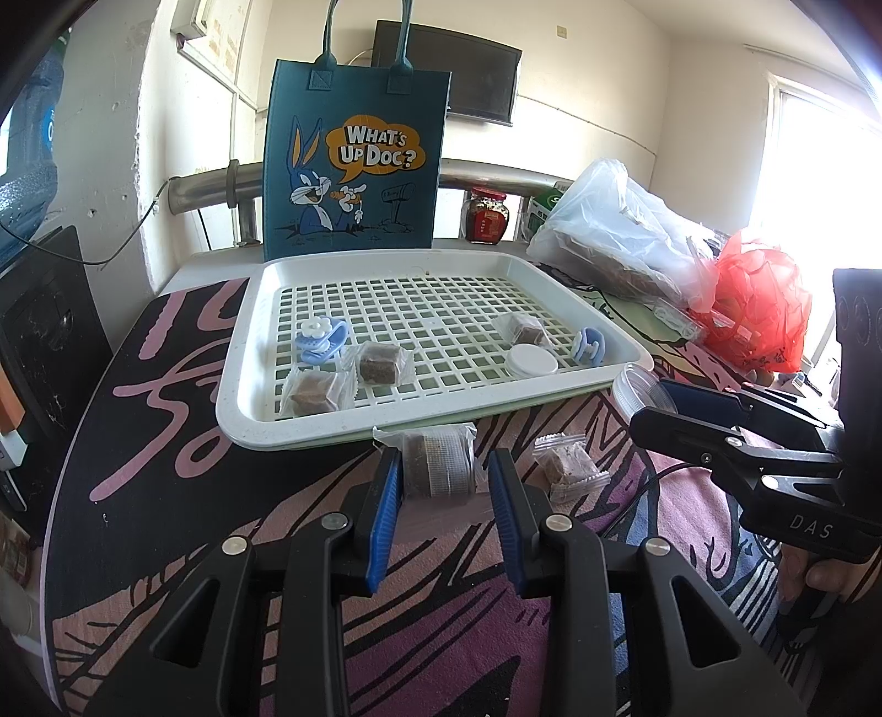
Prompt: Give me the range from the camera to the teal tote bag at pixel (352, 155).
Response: About 39.6 centimeters.

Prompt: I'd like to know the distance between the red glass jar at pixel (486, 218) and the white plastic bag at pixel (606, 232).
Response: About 21.2 centimeters.

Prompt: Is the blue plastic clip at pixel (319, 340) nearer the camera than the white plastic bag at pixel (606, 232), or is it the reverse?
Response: The blue plastic clip.

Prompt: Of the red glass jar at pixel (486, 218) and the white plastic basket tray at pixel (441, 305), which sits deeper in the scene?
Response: The red glass jar.

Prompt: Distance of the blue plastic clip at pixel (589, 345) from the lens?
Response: About 26.9 centimeters.

